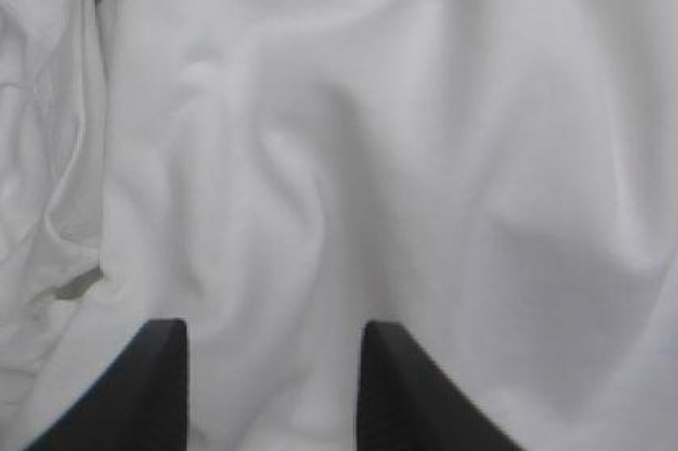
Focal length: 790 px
Exercise: find the lateral displacement from the fingertips to the T-shirt at pixel (x=396, y=110).
(A) 32 mm left
(B) 32 mm right
Answer: B
After a 200 mm push forward along its pointing axis, is the end effector still shy of the T-shirt at pixel (x=396, y=110)?
(A) No
(B) Yes
Answer: A
